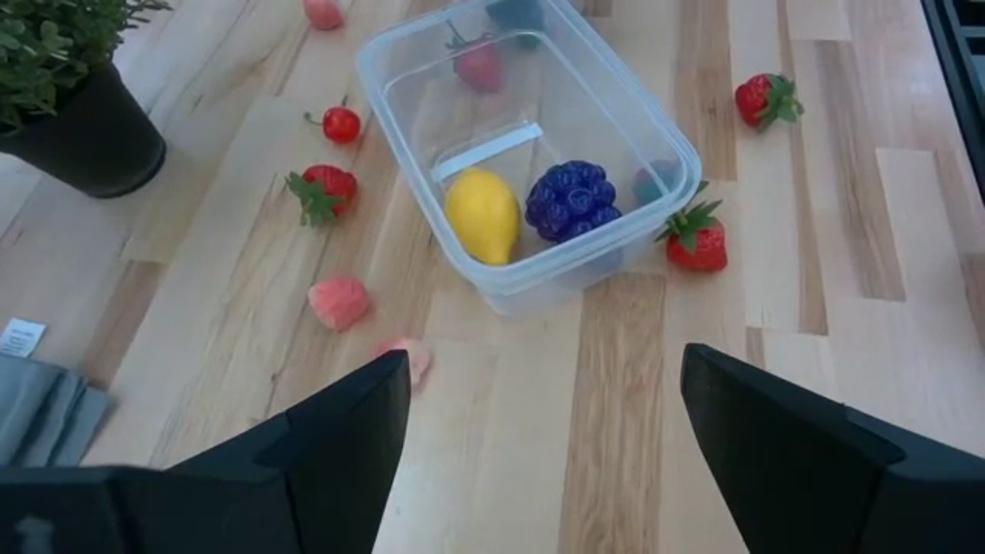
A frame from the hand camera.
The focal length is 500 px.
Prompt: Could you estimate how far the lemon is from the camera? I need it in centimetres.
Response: 27.7

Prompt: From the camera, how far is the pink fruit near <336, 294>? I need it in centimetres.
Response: 27.7

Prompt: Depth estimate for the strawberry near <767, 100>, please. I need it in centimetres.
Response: 31.5

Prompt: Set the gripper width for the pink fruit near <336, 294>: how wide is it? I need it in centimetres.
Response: 3.0

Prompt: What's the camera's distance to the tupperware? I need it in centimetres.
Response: 30.5

